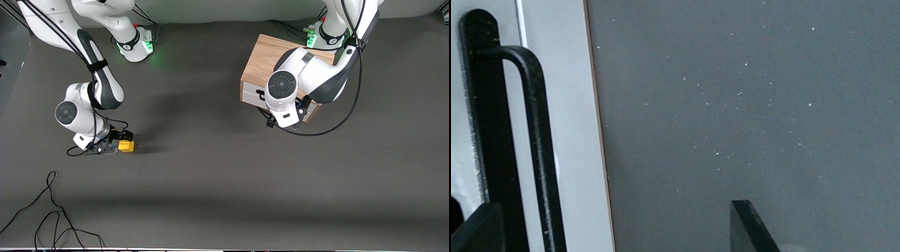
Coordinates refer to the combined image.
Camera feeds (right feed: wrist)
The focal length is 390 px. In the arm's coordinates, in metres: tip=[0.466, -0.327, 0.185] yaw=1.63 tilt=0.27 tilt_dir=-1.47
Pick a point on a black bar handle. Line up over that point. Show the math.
Black bar handle: pixel (543, 175)
Going straight down, the gripper lands at: (687, 128)
Error right in the picture ~ -0.050 m
Error up in the picture ~ 0.009 m (measured parallel to the ground, though from here the point appears below the landing spot)
Picture right, in the arm's axes = (cos(yaw), sin(yaw)) = (cos(1.63), sin(1.63)) = (-0.059, 0.998)
Picture up, in the arm's axes = (-sin(yaw), cos(yaw)) = (-0.998, -0.059)
Move = error right * picture right + error up * picture up = -0.050 * (-0.059, 0.998) + 0.009 * (-0.998, -0.059) = (-0.006, -0.050) m
Target = tip + move = (0.466, -0.327) + (-0.006, -0.050) = (0.460, -0.377) m
Distance to move = sqrt((-0.006)**2 + (-0.050)**2) = 0.050 m
Lined up before moving (within 0.02 m)? 0.050 >= 0.02, so no
